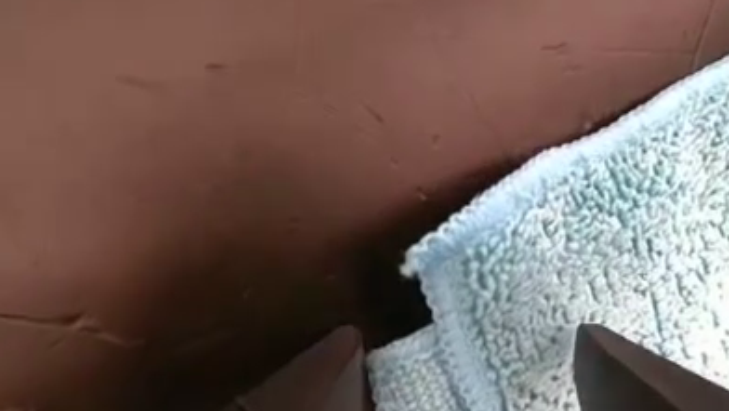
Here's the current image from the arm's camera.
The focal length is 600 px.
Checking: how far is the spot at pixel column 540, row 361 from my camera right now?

approximately 11.2 cm

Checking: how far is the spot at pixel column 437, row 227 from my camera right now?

approximately 10.8 cm

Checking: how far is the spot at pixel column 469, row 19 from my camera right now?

approximately 11.2 cm

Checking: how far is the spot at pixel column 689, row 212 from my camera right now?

approximately 12.0 cm

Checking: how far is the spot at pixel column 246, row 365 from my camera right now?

approximately 10.4 cm

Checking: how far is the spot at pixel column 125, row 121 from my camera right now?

approximately 9.9 cm

